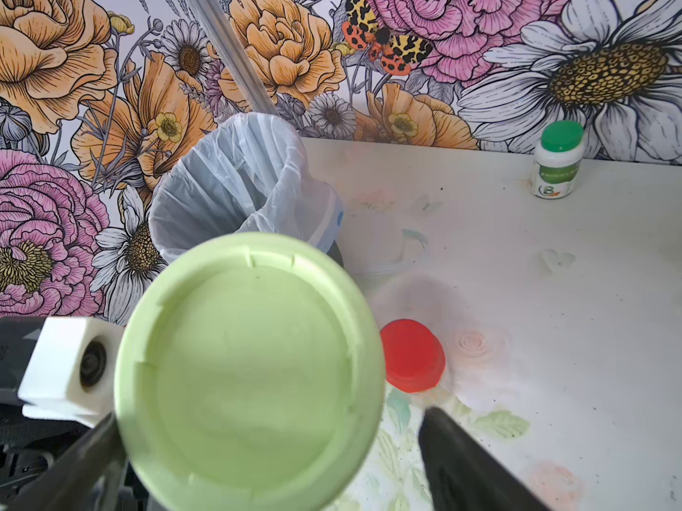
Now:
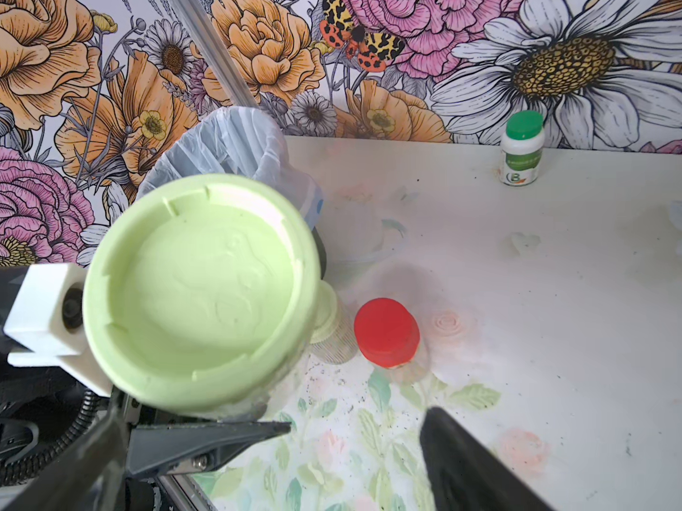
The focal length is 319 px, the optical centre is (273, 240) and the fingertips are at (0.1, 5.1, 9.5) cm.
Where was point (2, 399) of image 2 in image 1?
[17, 439]
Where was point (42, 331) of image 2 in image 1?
[58, 398]
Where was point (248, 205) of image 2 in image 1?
[295, 269]
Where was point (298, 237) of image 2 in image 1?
[357, 315]
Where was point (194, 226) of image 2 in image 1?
[235, 288]
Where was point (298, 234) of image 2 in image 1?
[356, 310]
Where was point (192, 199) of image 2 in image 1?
[233, 260]
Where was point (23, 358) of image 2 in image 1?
[38, 413]
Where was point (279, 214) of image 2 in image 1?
[332, 285]
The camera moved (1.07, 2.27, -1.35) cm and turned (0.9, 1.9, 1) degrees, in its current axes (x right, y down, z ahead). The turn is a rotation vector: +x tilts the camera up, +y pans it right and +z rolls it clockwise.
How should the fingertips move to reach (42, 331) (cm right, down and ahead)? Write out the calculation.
Same point in image 1: (58, 398)
Lens distortion: small
Without the rotation = (58, 398) rotated by (-0.9, -1.9, -1) degrees = (43, 412)
Shift in y = 412 - 331 = 81 px
Pixels from centre = 412 - 240 = 172 px
Depth = (focal length × move down - pixels from centre × move ahead) / shift = (319 × 2.27 - 172 × (-1.35)) / 81 = (724.13 - (-232.2)) / 81 = 956.33 / 81 = 11.8 cm
Right of the camera ≈ -8.6 cm
Down from the camera ≈ 3.1 cm
From the fingertips = (right, down, depth) - fingertips = (-8.6, 3.1, 11.8) - (0.1, 5.1, 9.5) = (-8.7, -2.0, 2.3) cm
If I closed now, would that point be between the fingertips? no
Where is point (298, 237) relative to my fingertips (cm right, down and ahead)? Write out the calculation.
Same point in image 1: (357, 315)
Lens distortion: small
Without the rotation = (357, 315) rotated by (-0.9, -1.9, -1) degrees = (347, 318)
Shift in y = 318 - 237 = 81 px
Pixels from centre = 318 - 240 = 78 px
Depth = (focal length × move down - pixels from centre × move ahead) / shift = (319 × 2.27 - 78 × (-1.35)) / 81 = (724.13 - (-105.3)) / 81 = 829.43 / 81 = 10.2 cm
Right of the camera = (x - centre x) × depth / focal length = (298 - 273) × 10.2 / 319 = 0.8 cm
Down from the camera = (y - centre y) × depth / focal length = (237 - 240) × 10.2 / 319 = -0.1 cm
From the fingertips = (right, down, depth) - fingertips = (0.8, -0.1, 10.2) - (0.1, 5.1, 9.5) = (0.7, -5.2, 0.7) cm
If I closed now, would that point be between the fingertips? no
